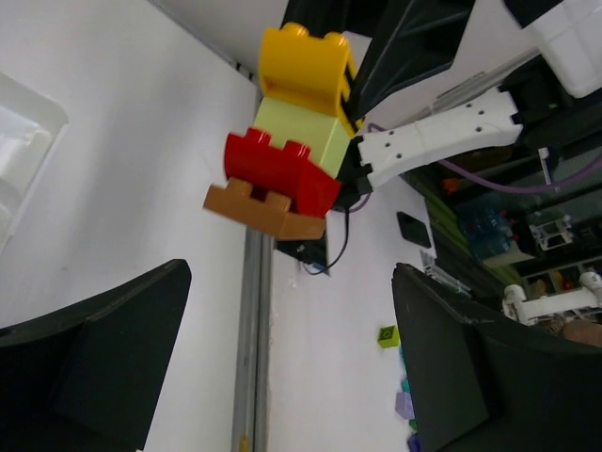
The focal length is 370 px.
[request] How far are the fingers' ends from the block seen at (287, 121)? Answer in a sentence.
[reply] The distance separating the block seen at (287, 121) from the fingertips is 2 in.
